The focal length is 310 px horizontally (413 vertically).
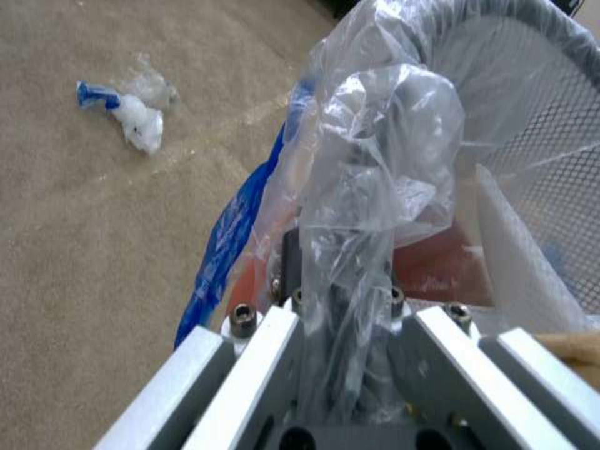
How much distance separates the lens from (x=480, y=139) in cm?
17.6

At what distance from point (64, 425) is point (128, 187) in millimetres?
312

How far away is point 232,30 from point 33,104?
75.5 centimetres

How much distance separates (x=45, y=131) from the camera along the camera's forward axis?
0.54 meters

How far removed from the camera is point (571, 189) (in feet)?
0.60

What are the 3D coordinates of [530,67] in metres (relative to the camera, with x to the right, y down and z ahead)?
(0.108, -0.055, 0.142)

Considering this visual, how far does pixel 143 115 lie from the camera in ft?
1.95

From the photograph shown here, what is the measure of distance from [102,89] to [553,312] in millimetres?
741

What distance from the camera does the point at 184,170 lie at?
2.116 ft

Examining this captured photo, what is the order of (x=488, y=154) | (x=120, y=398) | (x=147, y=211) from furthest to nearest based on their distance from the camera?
(x=147, y=211), (x=120, y=398), (x=488, y=154)

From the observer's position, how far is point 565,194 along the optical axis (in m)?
0.18

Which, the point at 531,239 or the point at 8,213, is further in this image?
the point at 8,213

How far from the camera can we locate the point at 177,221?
565 millimetres

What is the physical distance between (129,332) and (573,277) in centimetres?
48.5

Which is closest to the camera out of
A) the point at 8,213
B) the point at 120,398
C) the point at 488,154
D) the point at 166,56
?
the point at 488,154

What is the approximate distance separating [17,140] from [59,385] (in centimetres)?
34.3

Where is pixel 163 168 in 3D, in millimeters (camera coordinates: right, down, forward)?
(-279, -85, 619)

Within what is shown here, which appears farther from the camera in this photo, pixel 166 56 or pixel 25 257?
pixel 166 56

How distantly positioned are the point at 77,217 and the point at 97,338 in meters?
0.17

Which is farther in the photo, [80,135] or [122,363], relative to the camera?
[80,135]

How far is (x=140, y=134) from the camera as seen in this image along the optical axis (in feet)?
1.92

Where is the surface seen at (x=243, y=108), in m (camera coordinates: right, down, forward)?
(-0.166, -0.254, 0.889)

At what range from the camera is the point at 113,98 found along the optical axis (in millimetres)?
606
